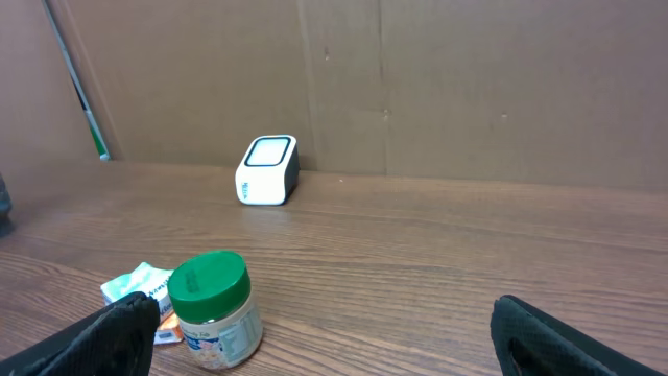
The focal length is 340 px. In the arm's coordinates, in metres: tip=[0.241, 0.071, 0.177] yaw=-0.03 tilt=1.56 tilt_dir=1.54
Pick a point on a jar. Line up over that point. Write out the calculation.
Jar: at (210, 288)
Where the gripper would land: below the image
Gap right in the image ≈ -0.107 m
Gap up in the image ≈ 0.137 m
Image right, in the arm's axes = (cos(yaw), sin(yaw)) = (cos(-0.03), sin(-0.03)) = (1.000, -0.030)
Image up, in the arm's axes = (-sin(yaw), cos(yaw)) = (0.030, 1.000)
Move = gap right · image right + gap up · image up = -0.107 · (1.000, -0.030) + 0.137 · (0.030, 1.000) = (-0.103, 0.140) m
New position = tip + move = (0.241, 0.071) + (-0.103, 0.140) = (0.138, 0.211) m
Distance to move = √((-0.103)² + 0.140²) = 0.174 m
Already lined up (within 0.02 m)? 0.174 ≥ 0.02, so no
